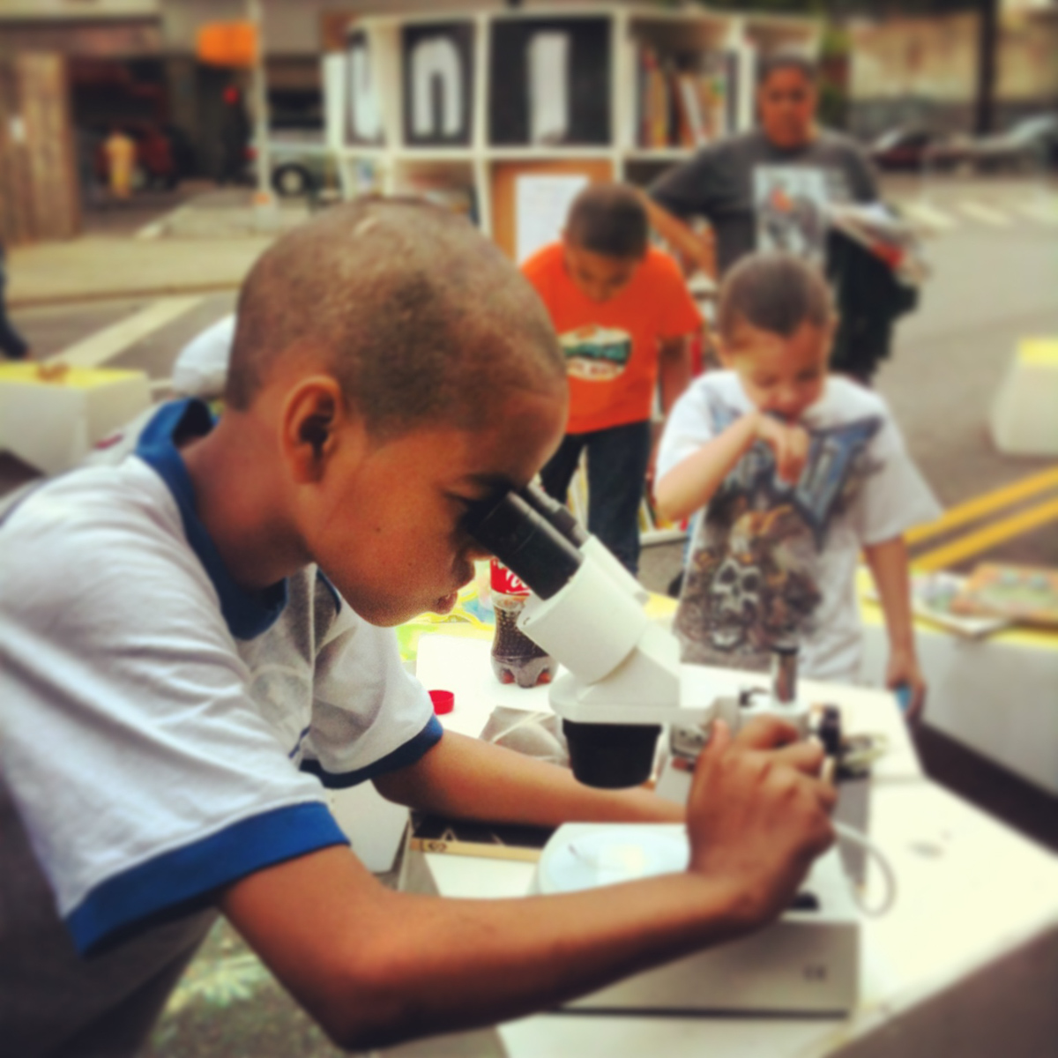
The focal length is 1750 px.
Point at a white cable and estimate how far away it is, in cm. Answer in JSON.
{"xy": [882, 863], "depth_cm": 122.7}
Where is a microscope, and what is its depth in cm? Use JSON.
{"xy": [623, 752], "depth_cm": 125.3}
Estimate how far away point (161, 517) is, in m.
1.255
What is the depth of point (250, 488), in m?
1.289
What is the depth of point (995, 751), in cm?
154.4
